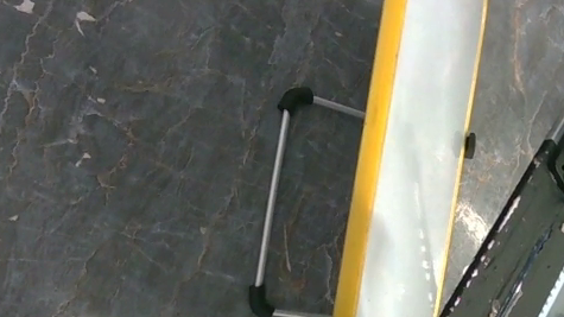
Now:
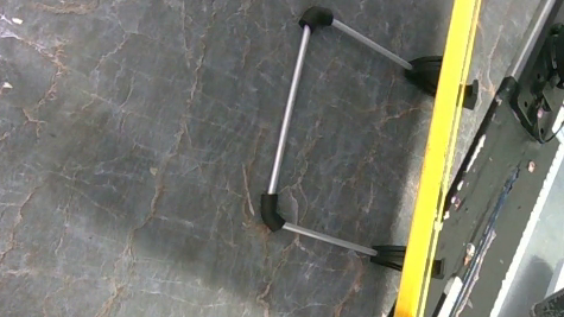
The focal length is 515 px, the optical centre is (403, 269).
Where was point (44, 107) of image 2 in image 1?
[115, 174]
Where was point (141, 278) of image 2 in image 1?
out of view
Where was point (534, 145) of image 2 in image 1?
out of view
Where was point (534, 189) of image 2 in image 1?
out of view
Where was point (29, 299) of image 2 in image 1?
out of view
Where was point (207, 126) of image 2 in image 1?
[255, 190]
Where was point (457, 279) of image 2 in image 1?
out of view
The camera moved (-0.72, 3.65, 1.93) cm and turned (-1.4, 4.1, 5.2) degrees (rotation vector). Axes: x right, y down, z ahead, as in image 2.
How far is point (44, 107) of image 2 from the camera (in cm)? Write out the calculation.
In image 1: (115, 174)
Lens distortion: small
Without the rotation = (115, 174) rotated by (1.4, -4.1, -5.2) degrees = (55, 186)
Shift in y = 186 - 107 = 79 px
Pixels from centre = 186 - 269 = -83 px
Depth = (focal length * move down - pixels from centre * move ahead) / shift = (515 * 3.65 - (-83) * 1.93) / 79 = (1879.75 - (-160.19)) / 79 = 2039.94 / 79 = 25.8 cm
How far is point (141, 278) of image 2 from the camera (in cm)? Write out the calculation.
In image 1: out of view, so can't triangulate
Depth: about 29.3 cm
